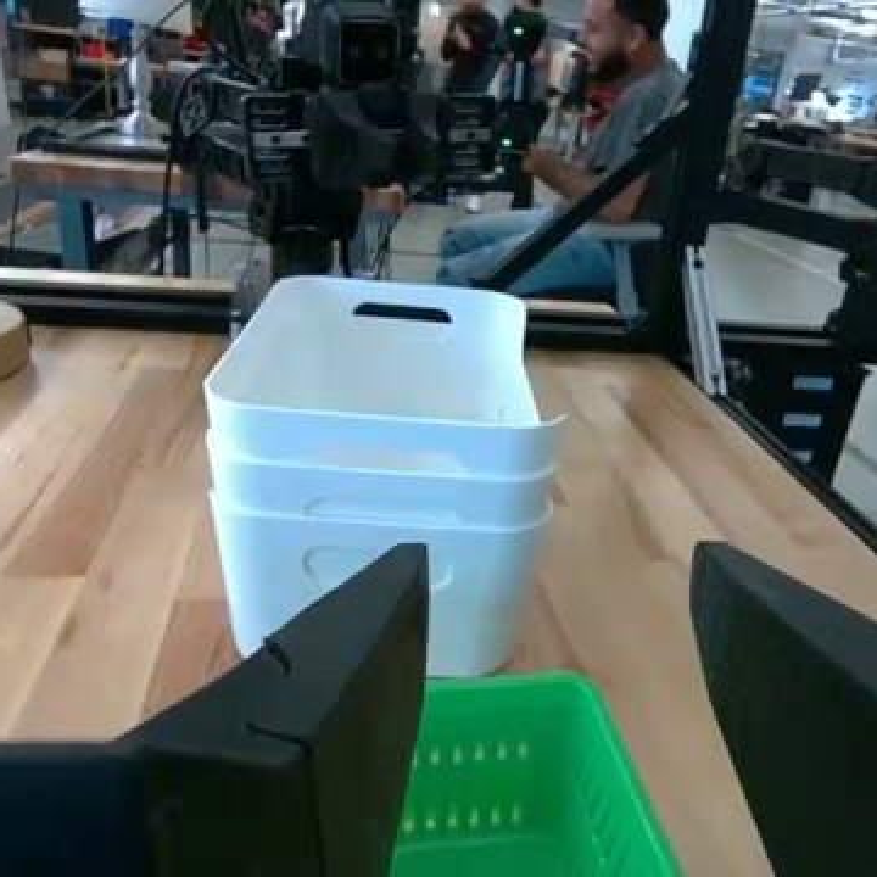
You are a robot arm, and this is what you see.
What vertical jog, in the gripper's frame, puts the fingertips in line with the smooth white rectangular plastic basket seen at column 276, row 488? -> 2.3 inches down
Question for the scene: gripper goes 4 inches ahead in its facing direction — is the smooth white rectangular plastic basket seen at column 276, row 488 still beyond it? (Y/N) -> Y
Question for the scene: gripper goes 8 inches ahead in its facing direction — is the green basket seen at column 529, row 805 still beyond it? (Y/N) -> N
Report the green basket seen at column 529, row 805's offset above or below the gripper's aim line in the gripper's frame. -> 5.6 inches down
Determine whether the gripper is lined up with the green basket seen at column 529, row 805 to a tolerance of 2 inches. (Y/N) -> N
